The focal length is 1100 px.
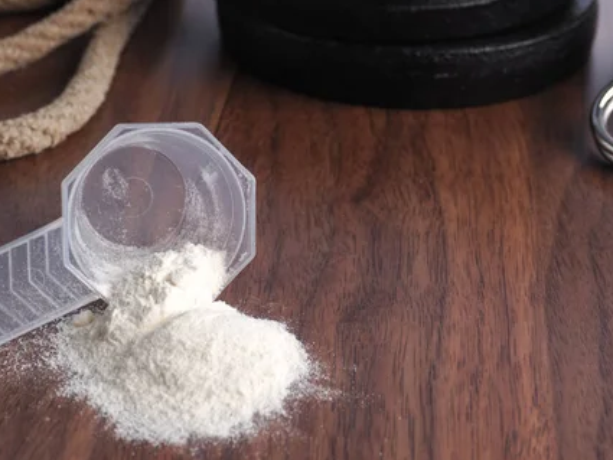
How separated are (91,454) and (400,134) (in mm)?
259

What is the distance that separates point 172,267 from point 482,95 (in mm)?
229

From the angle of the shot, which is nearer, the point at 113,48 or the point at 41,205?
the point at 41,205

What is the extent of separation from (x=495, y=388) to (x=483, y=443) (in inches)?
1.2

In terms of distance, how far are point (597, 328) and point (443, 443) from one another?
0.09 meters

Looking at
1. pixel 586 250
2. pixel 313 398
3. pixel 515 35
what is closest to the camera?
pixel 313 398

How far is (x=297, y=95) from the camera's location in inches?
24.1

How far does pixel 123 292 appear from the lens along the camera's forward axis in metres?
0.44

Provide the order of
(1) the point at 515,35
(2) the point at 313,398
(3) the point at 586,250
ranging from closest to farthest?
(2) the point at 313,398
(3) the point at 586,250
(1) the point at 515,35

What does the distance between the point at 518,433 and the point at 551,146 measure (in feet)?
0.70

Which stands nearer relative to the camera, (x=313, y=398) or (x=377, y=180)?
(x=313, y=398)

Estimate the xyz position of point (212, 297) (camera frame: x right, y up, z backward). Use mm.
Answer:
(-39, -28, -454)

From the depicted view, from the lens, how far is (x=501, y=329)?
1.44 ft

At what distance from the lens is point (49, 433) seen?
396 millimetres

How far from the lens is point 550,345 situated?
1.41ft

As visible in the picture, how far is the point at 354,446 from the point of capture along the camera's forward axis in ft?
1.27

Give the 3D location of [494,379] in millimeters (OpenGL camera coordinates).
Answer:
(71, -57, -415)

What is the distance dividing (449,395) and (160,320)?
115 mm

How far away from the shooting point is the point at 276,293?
466mm

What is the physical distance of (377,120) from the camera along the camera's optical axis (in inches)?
23.1

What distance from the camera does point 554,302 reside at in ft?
1.49

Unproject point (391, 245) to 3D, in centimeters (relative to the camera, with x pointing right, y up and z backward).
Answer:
(4, -1, -49)
